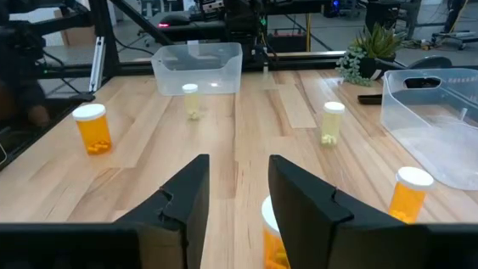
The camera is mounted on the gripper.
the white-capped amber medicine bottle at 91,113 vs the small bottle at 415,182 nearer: The small bottle.
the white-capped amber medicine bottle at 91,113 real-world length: 7 centimeters.
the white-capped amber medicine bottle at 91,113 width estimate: 4 centimeters.
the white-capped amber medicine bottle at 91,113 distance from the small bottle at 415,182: 39 centimeters.
